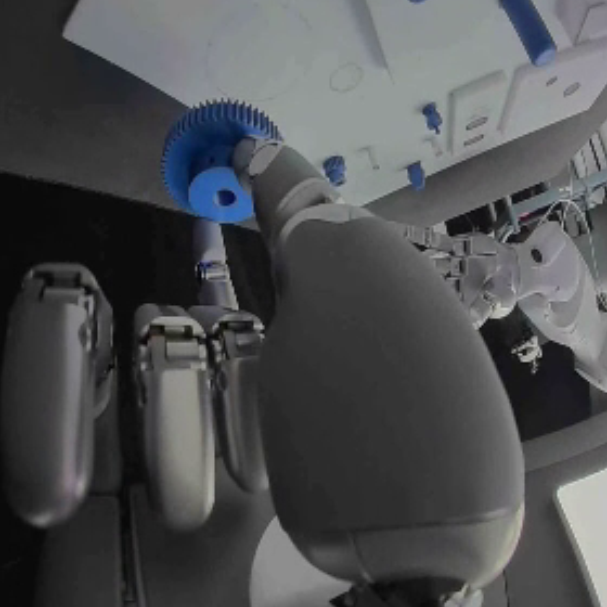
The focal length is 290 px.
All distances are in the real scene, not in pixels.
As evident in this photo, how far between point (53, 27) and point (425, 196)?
1.708 feet

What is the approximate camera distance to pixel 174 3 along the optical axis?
91 millimetres

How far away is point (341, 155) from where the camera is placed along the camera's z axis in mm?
264

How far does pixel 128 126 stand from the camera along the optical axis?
0.504 ft

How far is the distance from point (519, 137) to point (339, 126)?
0.995 ft

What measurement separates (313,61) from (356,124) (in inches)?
3.30

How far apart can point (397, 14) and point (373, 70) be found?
5.4 cm

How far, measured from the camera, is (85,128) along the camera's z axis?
0.138m

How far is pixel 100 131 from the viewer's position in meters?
0.146

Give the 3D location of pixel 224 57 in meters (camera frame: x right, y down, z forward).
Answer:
(-0.041, -0.105, 0.129)

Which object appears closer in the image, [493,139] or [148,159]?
[148,159]

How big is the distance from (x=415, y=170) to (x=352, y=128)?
0.130m

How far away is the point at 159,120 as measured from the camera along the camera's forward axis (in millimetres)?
161

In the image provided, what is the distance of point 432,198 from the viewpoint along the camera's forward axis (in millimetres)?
495

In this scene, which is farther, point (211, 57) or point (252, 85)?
point (252, 85)

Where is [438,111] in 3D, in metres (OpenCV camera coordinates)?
(0.126, -0.137, 0.227)

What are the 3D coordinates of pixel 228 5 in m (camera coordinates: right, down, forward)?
(-0.032, -0.109, 0.101)

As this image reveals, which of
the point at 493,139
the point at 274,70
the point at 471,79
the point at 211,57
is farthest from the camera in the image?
the point at 493,139

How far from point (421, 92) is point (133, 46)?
204 millimetres

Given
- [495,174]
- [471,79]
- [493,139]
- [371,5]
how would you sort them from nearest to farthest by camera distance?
[371,5], [471,79], [493,139], [495,174]

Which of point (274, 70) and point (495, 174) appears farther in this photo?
point (495, 174)

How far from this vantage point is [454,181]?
1.425 feet

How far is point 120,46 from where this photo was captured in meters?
0.098
